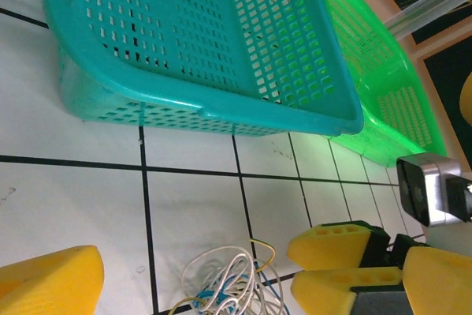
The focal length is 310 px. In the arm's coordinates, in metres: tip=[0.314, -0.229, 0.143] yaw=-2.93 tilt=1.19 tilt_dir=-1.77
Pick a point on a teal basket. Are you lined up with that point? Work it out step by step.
Teal basket: pixel (193, 36)
Going straight down, the gripper lands at: (81, 298)
Offset right in the picture ≈ 0.037 m
Offset up in the picture ≈ 0.246 m
Picture right, in the arm's axes = (cos(yaw), sin(yaw)) = (cos(-2.93), sin(-2.93)) = (-0.978, -0.210)
Picture up, in the arm's axes = (-sin(yaw), cos(yaw)) = (0.210, -0.978)
Move = offset right × picture right + offset up × picture up = 0.037 × (-0.978, -0.210) + 0.246 × (0.210, -0.978) = (0.015, -0.248) m
Goal = tip + move = (0.314, -0.229) + (0.015, -0.248) = (0.329, -0.477) m
Length of the move = √(0.015² + (-0.248)²) = 0.248 m
Lined up (within 0.02 m)? 0.248 ≥ 0.02, so no
